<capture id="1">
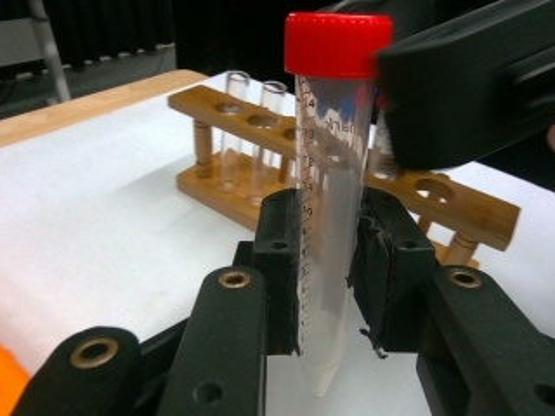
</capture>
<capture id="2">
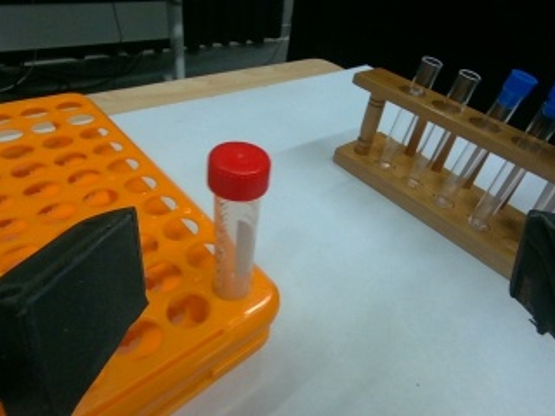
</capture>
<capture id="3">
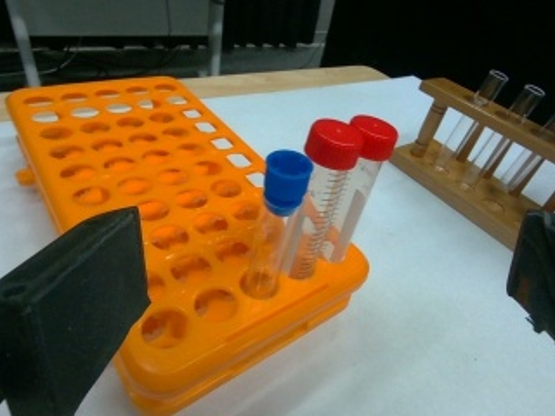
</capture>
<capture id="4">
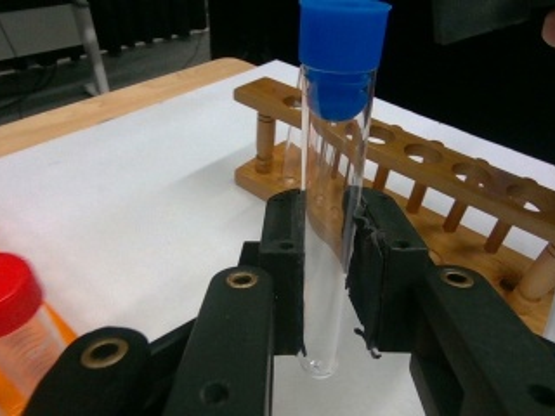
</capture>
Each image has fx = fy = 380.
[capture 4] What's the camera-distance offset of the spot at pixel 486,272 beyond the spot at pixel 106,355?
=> 18.2 cm
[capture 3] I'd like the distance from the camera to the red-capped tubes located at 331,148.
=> 13.5 cm
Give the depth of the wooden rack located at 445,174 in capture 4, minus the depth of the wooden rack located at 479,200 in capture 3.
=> -12.0 cm
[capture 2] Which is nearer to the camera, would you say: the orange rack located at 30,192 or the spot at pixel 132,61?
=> the orange rack located at 30,192
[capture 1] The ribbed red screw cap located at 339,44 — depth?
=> 6.4 cm
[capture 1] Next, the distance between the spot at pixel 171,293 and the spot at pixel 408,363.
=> 15.3 cm
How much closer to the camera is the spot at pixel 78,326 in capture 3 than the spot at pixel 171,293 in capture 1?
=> 18.0 cm
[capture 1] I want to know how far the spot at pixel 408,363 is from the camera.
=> 21.9 cm
